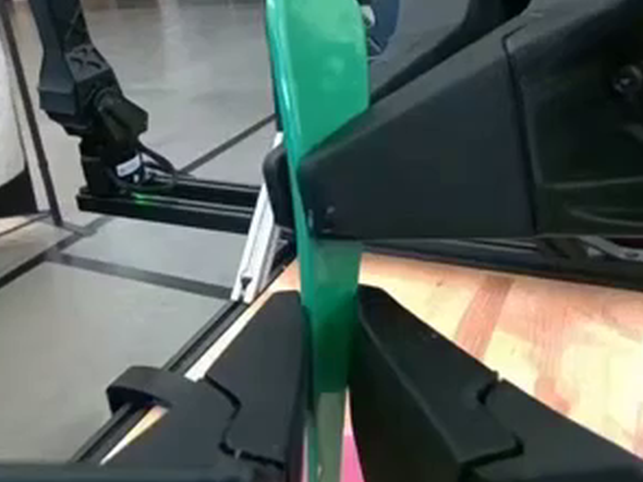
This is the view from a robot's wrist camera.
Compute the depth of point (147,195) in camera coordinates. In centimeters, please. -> ~74.2 centimeters
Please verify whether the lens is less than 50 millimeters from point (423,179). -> no
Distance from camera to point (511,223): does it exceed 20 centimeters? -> no
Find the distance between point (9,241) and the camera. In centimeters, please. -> ~267.5 centimeters
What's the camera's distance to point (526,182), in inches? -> ~4.7 inches
